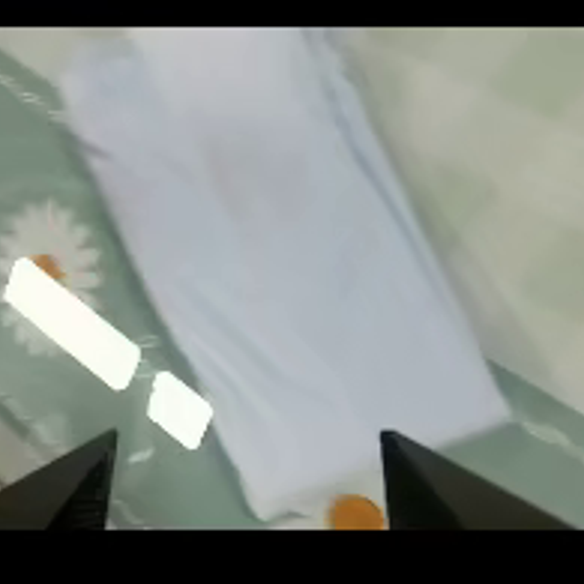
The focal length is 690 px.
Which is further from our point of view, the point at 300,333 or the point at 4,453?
the point at 4,453

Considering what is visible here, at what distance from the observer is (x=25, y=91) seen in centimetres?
52.7

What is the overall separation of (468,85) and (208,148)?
16.7 centimetres

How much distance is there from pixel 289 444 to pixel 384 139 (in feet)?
0.657

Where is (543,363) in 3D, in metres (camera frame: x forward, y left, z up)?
(0.364, -0.130, -0.037)

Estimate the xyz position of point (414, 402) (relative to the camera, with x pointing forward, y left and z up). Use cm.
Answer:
(40.1, -7.1, -6.4)

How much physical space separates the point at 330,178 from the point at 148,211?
0.144 meters

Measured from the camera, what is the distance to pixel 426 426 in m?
0.400

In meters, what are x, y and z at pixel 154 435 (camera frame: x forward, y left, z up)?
(0.514, 0.105, -0.110)

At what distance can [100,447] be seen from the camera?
0.572ft

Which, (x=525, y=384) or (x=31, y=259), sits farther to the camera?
(x=31, y=259)

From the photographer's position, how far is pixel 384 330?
0.402 meters

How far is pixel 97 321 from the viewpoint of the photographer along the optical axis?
526mm

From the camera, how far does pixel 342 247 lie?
1.331 ft

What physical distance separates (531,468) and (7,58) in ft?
1.559

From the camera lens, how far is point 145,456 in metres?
0.521

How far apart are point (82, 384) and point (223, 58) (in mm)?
281

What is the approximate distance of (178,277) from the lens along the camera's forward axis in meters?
0.473

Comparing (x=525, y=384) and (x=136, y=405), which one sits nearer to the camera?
(x=525, y=384)

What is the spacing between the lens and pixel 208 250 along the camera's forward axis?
456mm

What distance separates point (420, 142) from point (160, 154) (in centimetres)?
18.1
